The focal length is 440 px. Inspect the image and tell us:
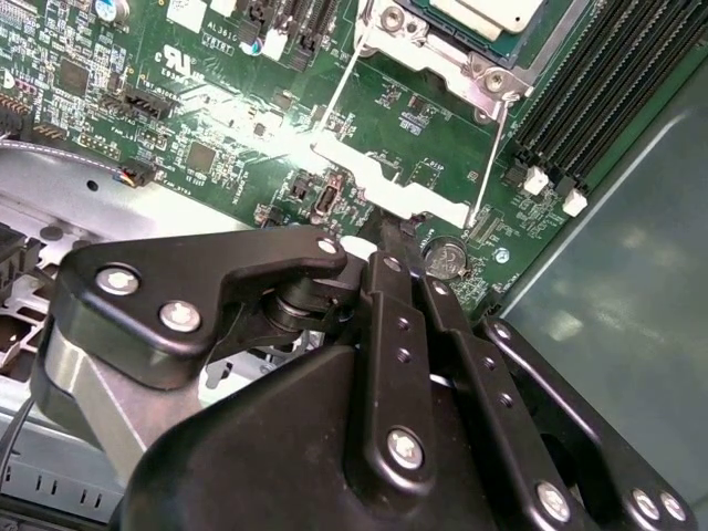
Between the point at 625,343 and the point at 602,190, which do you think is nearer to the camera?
the point at 625,343

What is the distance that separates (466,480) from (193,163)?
6.86 inches

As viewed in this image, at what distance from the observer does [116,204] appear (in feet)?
0.734

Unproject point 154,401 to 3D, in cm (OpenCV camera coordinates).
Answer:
(-3.1, 2.1, 6.7)

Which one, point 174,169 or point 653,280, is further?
point 174,169

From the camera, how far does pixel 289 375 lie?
75mm

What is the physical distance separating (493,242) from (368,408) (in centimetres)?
16.2

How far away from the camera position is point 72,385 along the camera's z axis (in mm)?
72

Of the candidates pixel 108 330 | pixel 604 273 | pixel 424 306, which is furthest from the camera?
pixel 604 273

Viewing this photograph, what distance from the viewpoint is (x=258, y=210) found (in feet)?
0.682

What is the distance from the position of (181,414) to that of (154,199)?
7.09 inches

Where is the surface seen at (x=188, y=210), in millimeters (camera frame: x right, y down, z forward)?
(-80, -25, 213)

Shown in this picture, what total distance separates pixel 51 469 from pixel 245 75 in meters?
0.182

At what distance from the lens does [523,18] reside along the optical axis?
156mm

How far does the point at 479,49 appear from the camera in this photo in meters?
0.164

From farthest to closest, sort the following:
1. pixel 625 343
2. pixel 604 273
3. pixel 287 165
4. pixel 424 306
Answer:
pixel 287 165
pixel 604 273
pixel 625 343
pixel 424 306

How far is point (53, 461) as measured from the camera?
178 mm

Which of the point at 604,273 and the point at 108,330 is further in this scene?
the point at 604,273

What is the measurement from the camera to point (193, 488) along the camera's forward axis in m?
0.051

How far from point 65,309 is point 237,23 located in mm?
139

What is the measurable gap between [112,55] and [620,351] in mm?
223

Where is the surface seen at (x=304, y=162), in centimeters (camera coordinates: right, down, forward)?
(-2.1, -4.5, 19.5)

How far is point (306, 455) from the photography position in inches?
2.44
